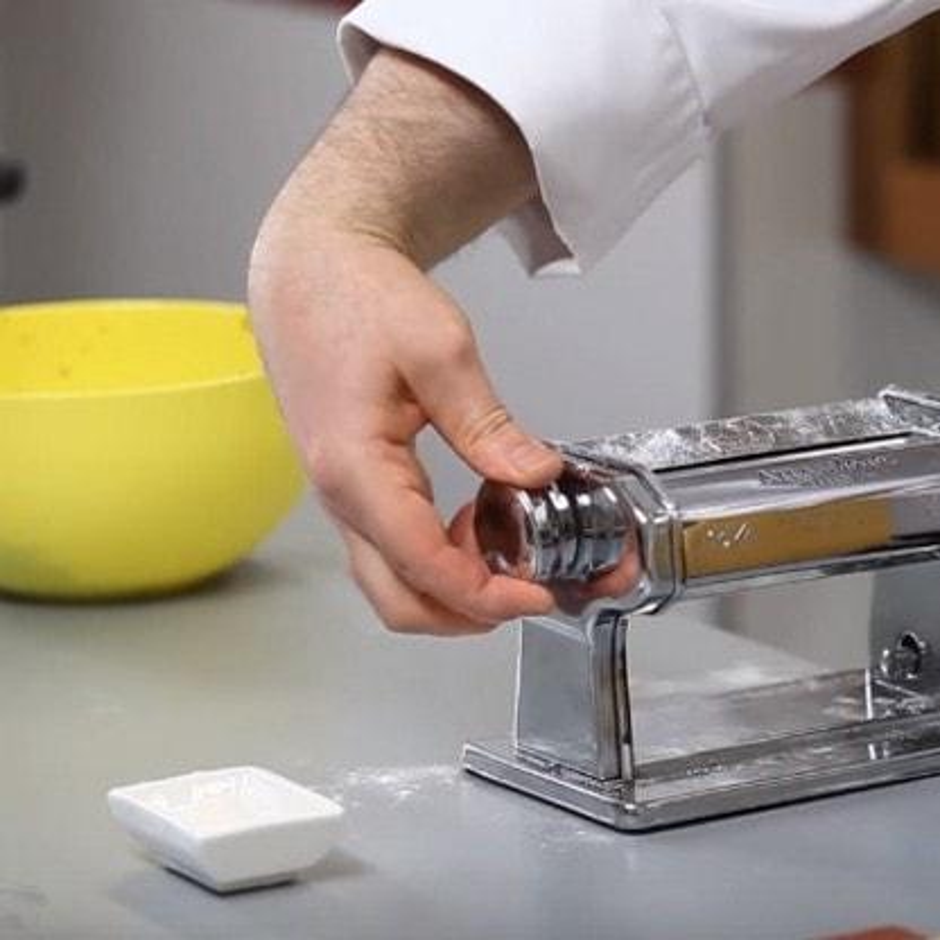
Judging from the image, the small white square dish is about 0.08 m long.
